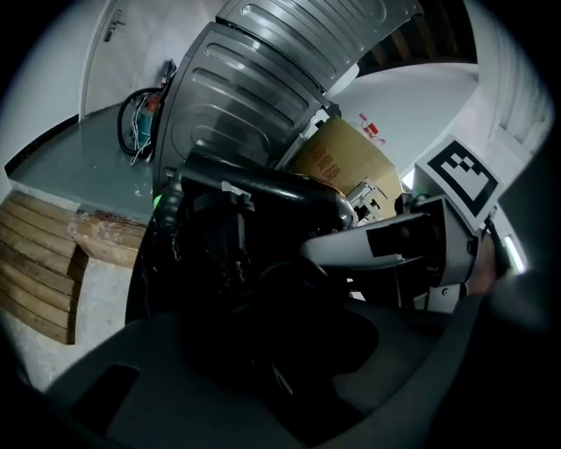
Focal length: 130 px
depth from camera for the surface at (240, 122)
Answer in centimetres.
39.9
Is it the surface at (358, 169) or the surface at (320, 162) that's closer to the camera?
surface at (358, 169)
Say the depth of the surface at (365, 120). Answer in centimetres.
54.3
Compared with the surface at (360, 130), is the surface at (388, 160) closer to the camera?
yes
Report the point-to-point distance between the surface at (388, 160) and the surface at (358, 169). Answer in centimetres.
13.1
